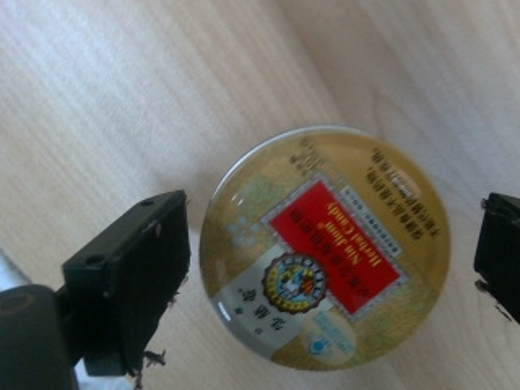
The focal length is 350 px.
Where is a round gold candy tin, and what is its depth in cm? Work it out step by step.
Location: (324, 249)
Opposite edges: (219, 189), (429, 309)
Apparent span = √((429 - 219)² + (309 - 189)²) = 242 px
Actual span ≈ 7.0 cm
Distance from the camera = focal length × actual span / apparent span = 350 × 7.0 / 242 = 10.1 cm
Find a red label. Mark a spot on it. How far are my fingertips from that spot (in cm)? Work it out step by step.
Where the fingertips would meet: pixel (324, 215), depth ≈ 11.2 cm
Red label: pixel (316, 225), depth ≈ 9.7 cm
Ahead = object depth - fingertip depth = 9.7 - 11.2 = -1.5 cm
Right of the fingertips ≈ -0.4 cm
Down from the fingertips ≈ 0.2 cm
Total distance = √(ahead² + right² + down²) = √((-1.5)² + (-0.4)² + 0.2²) = 1.6 cm
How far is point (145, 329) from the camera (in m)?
0.072
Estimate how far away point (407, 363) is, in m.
0.134
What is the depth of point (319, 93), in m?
0.113
